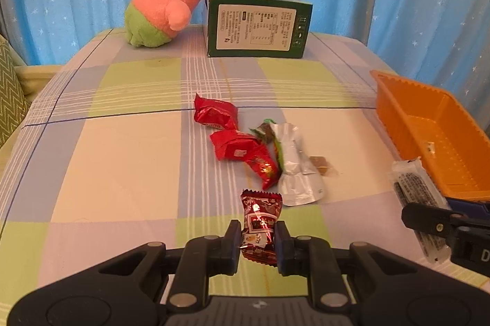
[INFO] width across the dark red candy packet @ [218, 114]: 0.036 metres
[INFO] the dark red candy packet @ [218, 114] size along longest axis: 0.056 metres
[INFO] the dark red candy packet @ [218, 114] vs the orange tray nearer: The dark red candy packet
